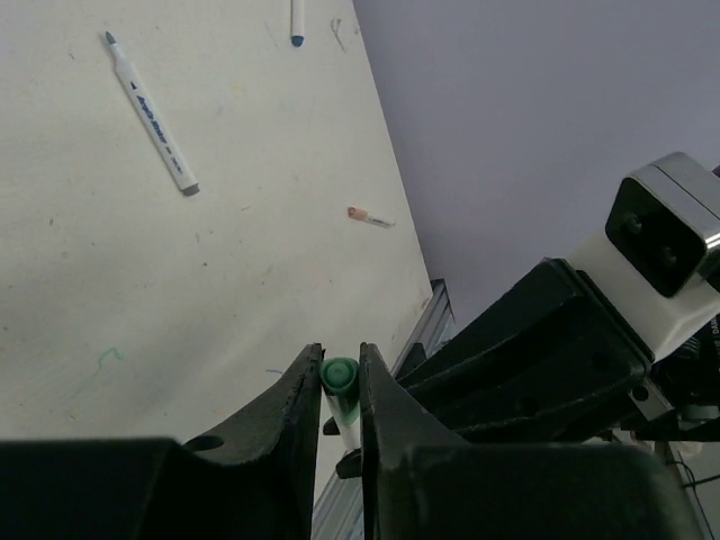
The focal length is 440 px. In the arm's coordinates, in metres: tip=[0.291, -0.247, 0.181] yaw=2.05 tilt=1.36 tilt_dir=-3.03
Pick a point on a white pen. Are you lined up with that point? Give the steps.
White pen: pixel (126, 72)
Where the gripper would land if it went straight down: (62, 370)
Gap right in the image ≈ -0.003 m
Gap up in the image ≈ 0.191 m
Image right, in the arm's axes = (cos(yaw), sin(yaw)) = (cos(2.05), sin(2.05)) = (-0.461, 0.887)
Image up, in the arm's axes = (-sin(yaw), cos(yaw)) = (-0.887, -0.461)
Move = gap right × image right + gap up × image up = -0.003 × (-0.461, 0.887) + 0.191 × (-0.887, -0.461) = (-0.168, -0.091) m
Target = tip + move = (0.291, -0.247) + (-0.168, -0.091) = (0.123, -0.338) m
Length of the move = √((-0.168)² + (-0.091)²) = 0.191 m
Lined up (within 0.02 m)? 0.191 ≥ 0.02, so no
